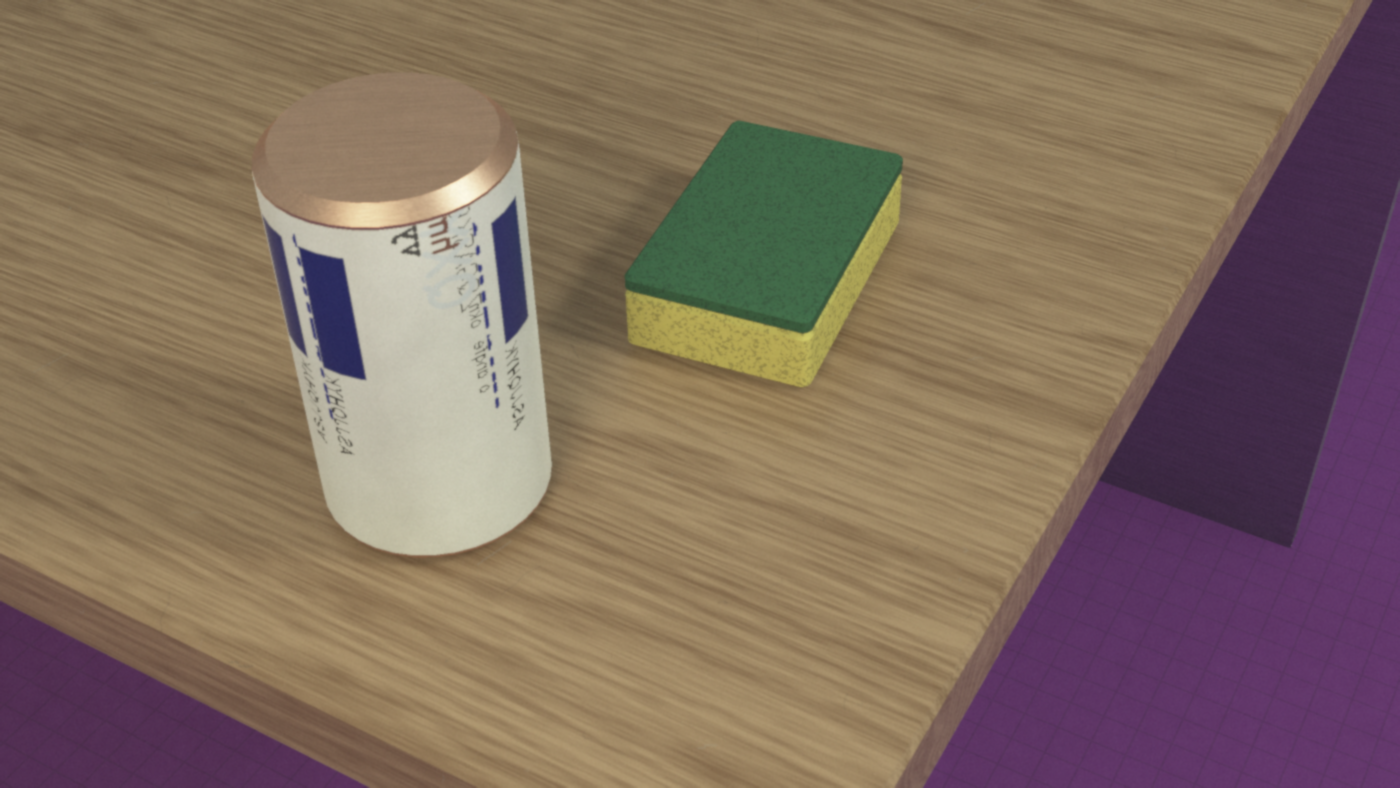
1. What is the depth value of the sponge near 765,252?
a: 55.8 cm
b: 31.2 cm
a: 55.8 cm
2. Looking at this photo, is point 912,383 farther from the camera than the can near 409,308?
a: No
b: Yes
b: Yes
3. What depth does the camera see point 744,349 at?
a: 97.5 cm
b: 54.9 cm
b: 54.9 cm
4. Depth check: which is nearer the camera, point 399,302 or point 776,355?
a: point 399,302
b: point 776,355
a: point 399,302
5. For point 1158,410 and point 444,538, whose distance to the camera is larger?
a: point 1158,410
b: point 444,538
a: point 1158,410
6. Give me the range from the camera to point 813,137.
a: 31.8 cm
b: 16.7 cm
c: 60.5 cm
d: 115.1 cm
c: 60.5 cm
7. How far would I have to move to get from the sponge near 765,252 to the can near 409,308 in a straight line?
a: 7.0 cm
b: 71.8 cm
c: 15.2 cm
d: 33.1 cm
c: 15.2 cm
